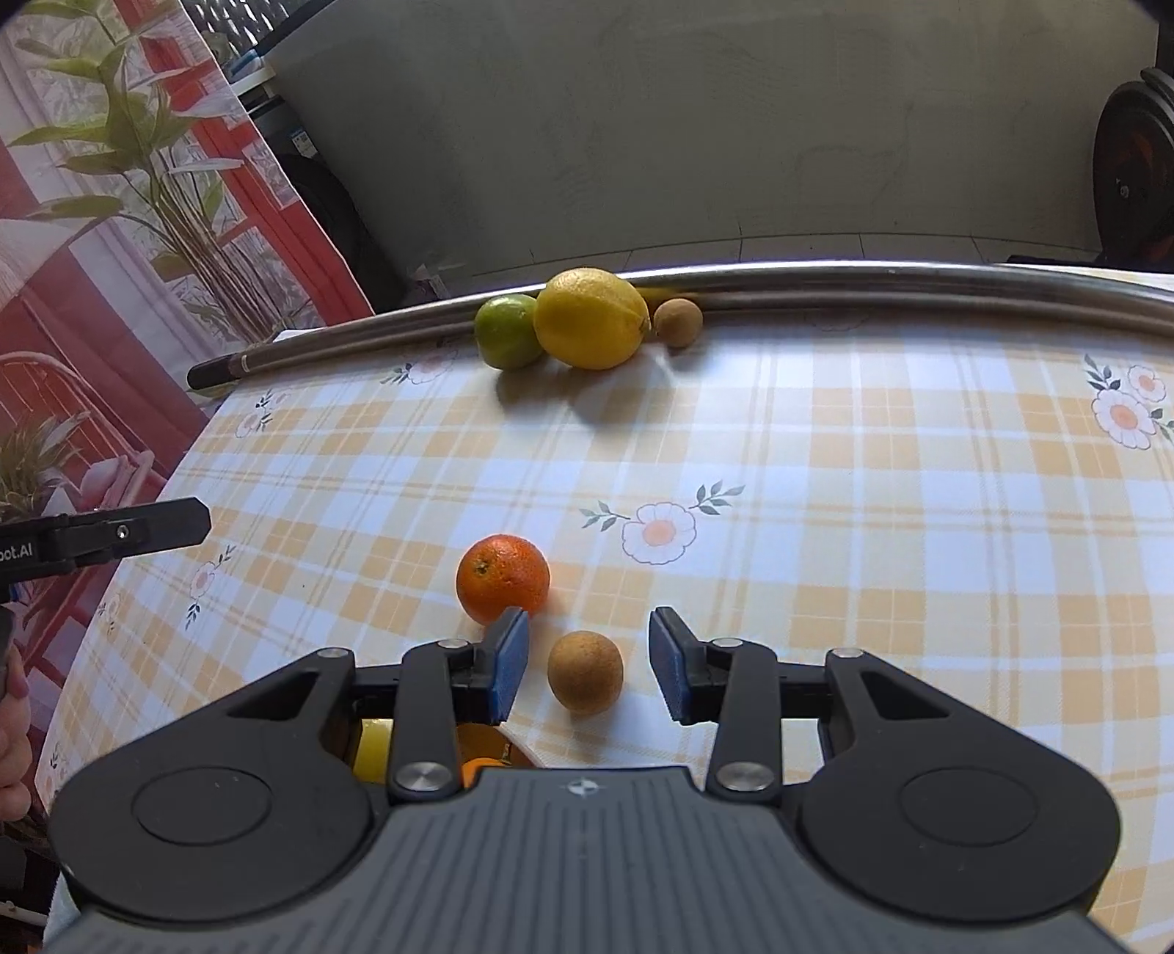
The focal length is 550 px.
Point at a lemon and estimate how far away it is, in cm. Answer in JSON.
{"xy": [588, 316], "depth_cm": 27.1}
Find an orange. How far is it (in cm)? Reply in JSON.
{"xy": [503, 571], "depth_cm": 20.3}
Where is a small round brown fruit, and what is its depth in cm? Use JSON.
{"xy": [585, 671], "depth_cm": 17.6}
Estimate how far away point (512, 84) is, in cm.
106.3
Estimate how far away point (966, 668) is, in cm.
14.4
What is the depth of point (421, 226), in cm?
148.1
